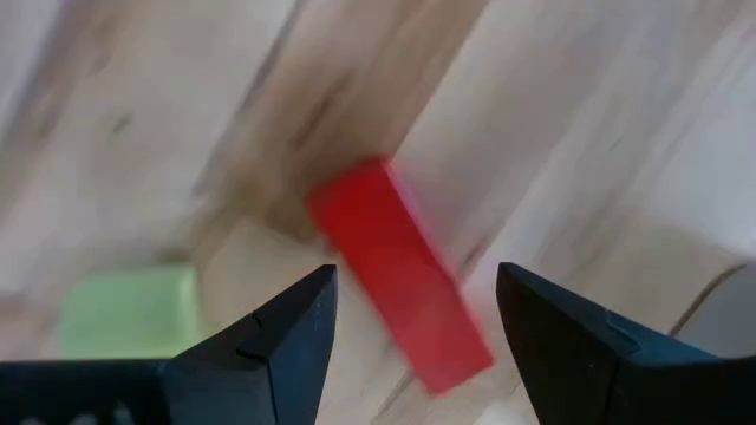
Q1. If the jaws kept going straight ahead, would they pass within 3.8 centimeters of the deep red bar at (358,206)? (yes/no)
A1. Yes.

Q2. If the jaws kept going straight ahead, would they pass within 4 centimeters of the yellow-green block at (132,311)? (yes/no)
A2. No.

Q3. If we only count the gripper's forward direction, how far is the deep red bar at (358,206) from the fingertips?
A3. Close to 0.6 centimeters.

